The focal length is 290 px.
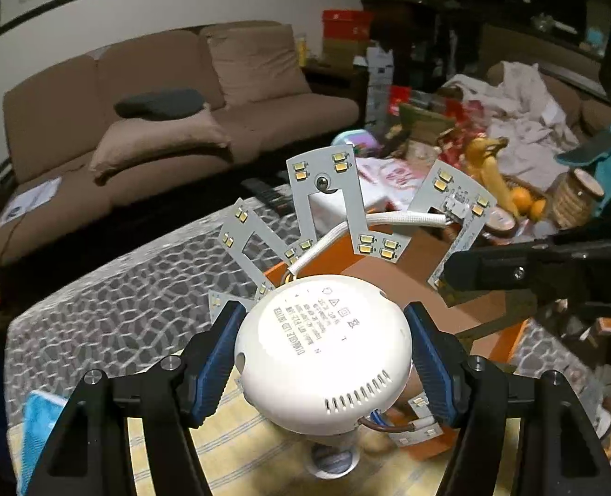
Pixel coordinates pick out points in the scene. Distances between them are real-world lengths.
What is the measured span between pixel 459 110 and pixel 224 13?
158.3cm

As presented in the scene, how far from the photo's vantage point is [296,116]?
1210 mm

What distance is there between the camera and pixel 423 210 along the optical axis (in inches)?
5.30

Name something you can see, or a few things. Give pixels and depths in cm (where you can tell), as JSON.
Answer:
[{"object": "yellow cloth", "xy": [279, 467], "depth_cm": 25.9}, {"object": "white LED driver", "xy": [326, 346], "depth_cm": 8.4}, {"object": "white cable", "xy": [399, 218]}]

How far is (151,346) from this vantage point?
1.232 ft

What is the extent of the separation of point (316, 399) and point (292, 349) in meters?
0.018

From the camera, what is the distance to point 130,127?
2.764 ft

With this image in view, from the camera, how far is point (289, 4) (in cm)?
148.7

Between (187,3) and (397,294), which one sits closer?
(397,294)

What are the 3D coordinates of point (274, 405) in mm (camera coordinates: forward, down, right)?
(78, 48, -10)

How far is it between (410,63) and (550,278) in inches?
104.69

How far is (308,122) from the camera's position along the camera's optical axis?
1.225m

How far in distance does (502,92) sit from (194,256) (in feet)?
5.097

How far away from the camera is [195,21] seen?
1.209 m

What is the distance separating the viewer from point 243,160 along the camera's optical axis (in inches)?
42.10

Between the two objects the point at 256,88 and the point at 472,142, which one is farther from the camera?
the point at 256,88

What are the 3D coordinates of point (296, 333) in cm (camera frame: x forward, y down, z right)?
(8.9, 2.8, -0.3)
